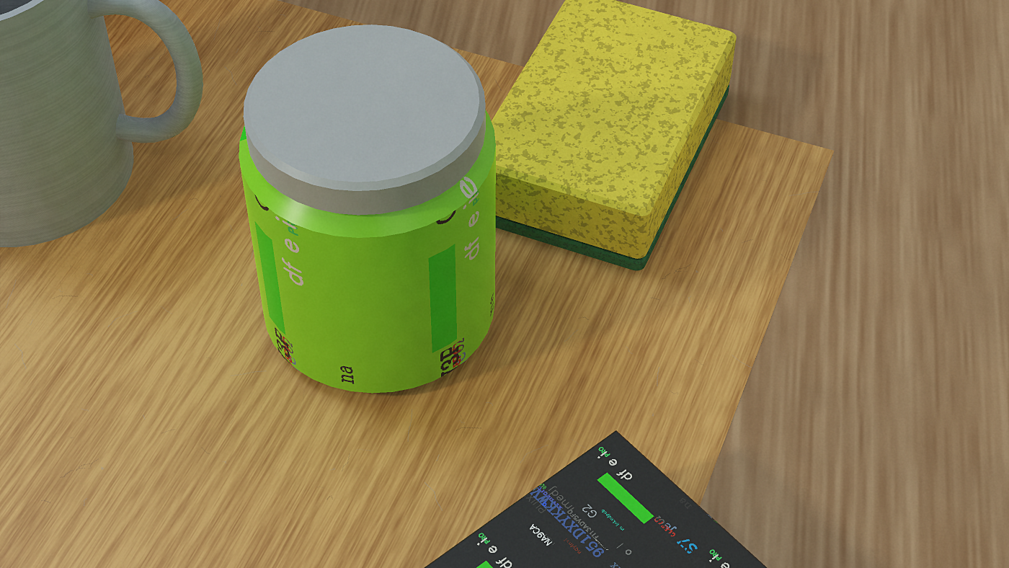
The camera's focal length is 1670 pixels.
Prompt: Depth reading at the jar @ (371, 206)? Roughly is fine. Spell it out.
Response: fifty-three centimetres

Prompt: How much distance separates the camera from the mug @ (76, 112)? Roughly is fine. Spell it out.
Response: sixty-two centimetres

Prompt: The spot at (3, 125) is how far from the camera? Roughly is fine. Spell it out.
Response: sixty-one centimetres

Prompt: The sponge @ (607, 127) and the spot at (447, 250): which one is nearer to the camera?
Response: the spot at (447, 250)

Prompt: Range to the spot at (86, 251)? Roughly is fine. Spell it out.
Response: sixty-five centimetres

